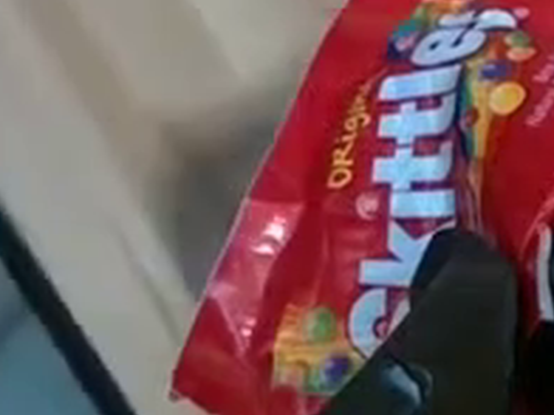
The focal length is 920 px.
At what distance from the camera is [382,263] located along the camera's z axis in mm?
114

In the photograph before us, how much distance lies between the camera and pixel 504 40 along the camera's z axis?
0.381 ft

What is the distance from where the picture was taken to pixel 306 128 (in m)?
0.128

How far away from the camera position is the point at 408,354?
0.075 m

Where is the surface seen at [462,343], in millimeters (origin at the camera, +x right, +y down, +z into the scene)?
(16, 11, 77)

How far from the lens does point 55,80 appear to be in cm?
35.2

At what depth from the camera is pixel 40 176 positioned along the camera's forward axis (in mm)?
377

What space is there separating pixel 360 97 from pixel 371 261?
0.92 inches

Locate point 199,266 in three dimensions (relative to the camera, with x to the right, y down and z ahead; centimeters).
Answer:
(-2.6, 2.1, 34.3)

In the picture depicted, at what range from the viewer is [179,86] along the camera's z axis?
0.318m

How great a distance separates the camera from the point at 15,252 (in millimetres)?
402

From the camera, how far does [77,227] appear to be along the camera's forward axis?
37.5 centimetres

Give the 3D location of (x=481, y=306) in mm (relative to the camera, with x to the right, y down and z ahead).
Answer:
(19, 9, 84)
